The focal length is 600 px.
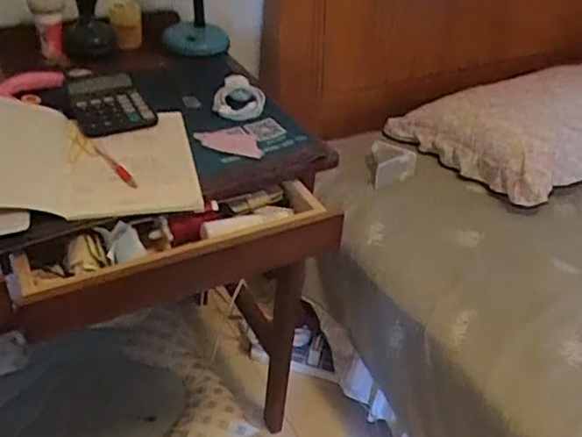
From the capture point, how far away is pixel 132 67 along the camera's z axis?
41.87 inches

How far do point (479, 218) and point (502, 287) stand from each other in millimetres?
150

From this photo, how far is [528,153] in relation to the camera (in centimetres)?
123.2

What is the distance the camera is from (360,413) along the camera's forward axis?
4.361 ft

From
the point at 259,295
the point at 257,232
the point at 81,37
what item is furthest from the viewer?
the point at 259,295

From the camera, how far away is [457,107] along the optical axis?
126.8 centimetres

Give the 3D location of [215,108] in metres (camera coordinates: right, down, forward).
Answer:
(-0.116, -0.169, 0.923)

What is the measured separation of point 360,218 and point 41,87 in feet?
2.078

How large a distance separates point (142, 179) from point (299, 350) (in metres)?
0.784

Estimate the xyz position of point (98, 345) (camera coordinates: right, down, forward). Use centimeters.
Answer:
(-43.9, 28.9, 137.3)

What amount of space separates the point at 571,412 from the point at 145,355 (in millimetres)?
892

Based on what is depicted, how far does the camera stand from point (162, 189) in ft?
2.509

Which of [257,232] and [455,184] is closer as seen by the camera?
[257,232]

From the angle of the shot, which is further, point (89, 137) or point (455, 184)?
point (455, 184)

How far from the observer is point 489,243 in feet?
3.763

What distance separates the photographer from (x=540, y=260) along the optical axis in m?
1.150

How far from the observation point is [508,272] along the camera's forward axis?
1116mm

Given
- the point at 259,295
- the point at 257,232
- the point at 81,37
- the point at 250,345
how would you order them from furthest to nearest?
the point at 250,345 > the point at 259,295 > the point at 81,37 > the point at 257,232

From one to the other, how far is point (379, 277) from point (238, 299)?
330 mm

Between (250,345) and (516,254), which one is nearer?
(516,254)

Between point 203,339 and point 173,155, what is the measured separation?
727 millimetres

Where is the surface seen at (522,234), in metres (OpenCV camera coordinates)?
(0.451, 0.032, 1.170)

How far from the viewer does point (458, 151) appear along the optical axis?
126.9cm
